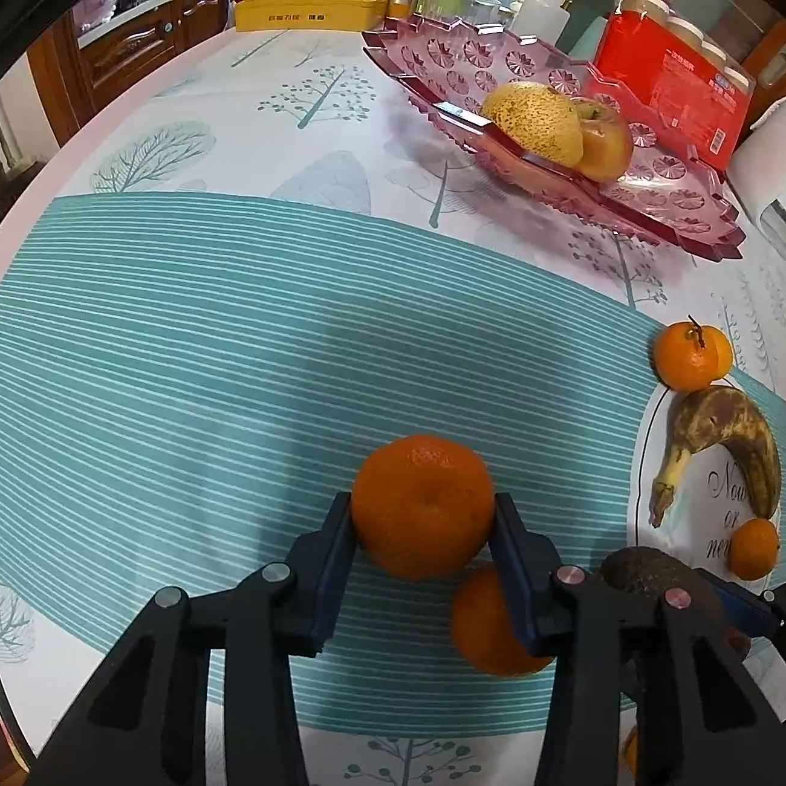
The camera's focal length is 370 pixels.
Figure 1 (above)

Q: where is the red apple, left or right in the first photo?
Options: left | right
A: right
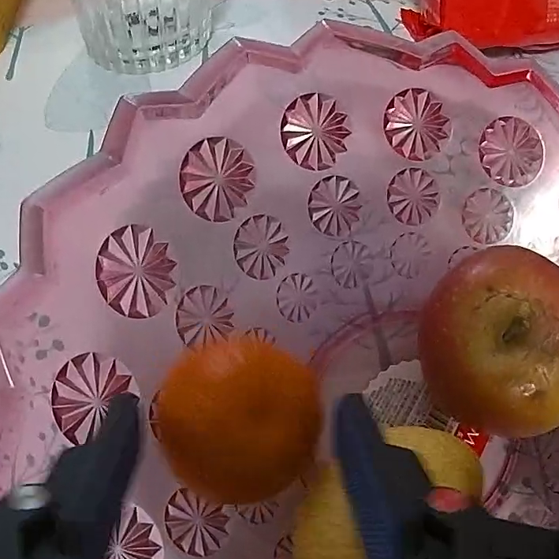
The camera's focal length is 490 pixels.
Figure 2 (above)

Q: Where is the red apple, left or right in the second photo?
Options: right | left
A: right
